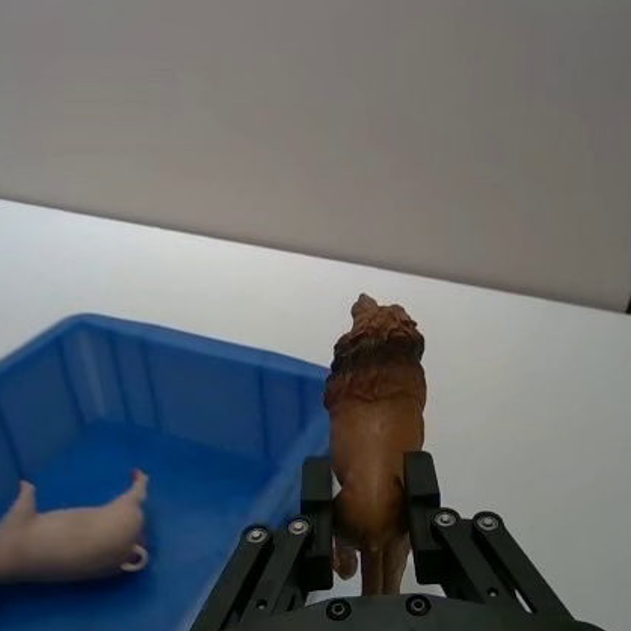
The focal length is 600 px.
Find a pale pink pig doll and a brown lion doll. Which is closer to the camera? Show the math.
Pale pink pig doll: pixel (38, 541), depth ≈ 25.6 cm
Brown lion doll: pixel (376, 418), depth ≈ 16.8 cm
Comparison: 16.8 < 25.6
Closer: brown lion doll
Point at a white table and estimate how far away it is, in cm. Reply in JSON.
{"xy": [625, 412], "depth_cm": 38.5}
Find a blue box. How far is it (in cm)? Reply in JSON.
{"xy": [113, 396], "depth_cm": 35.5}
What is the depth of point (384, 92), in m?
0.48
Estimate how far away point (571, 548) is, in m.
0.30
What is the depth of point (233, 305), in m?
0.49
